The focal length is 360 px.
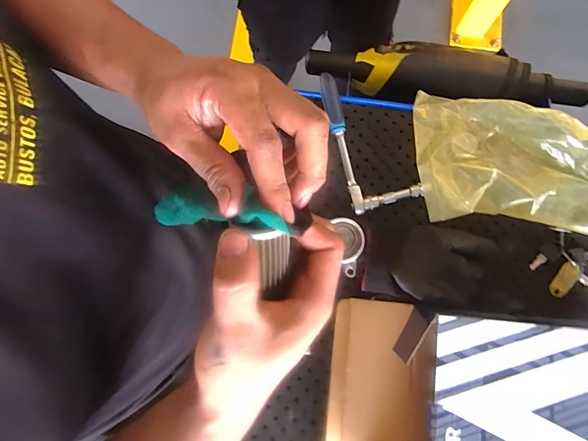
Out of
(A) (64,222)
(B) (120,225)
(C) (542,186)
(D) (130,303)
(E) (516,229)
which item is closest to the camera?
(A) (64,222)

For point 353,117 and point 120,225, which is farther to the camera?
point 353,117

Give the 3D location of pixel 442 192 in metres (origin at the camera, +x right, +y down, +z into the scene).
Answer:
(0.183, -0.035, 0.420)

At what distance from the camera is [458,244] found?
41.7 cm

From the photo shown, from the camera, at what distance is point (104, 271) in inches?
11.16

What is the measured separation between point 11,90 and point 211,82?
112mm

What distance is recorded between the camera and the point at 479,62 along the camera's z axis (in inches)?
19.59

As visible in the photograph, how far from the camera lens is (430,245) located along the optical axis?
42.2 centimetres

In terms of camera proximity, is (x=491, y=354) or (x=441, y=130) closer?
(x=491, y=354)

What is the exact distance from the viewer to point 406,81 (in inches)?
19.37

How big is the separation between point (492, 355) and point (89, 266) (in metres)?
0.359

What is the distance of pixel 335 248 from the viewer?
231mm

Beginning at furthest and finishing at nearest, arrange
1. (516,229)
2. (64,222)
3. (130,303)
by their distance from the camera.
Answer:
(516,229), (130,303), (64,222)

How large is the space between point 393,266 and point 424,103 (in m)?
0.218

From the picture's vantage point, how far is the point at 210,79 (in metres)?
0.194

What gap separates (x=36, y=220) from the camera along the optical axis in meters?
0.222

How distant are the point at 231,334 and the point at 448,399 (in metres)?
0.249

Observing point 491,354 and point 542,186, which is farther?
point 542,186

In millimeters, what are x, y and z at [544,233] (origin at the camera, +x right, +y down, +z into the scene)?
(315, 16, 422)

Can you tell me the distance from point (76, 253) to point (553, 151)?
0.489 m

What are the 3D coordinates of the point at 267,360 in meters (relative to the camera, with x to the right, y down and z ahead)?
(-0.014, 0.081, 0.219)

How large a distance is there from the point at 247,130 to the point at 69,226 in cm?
14.2

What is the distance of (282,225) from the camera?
0.647 feet
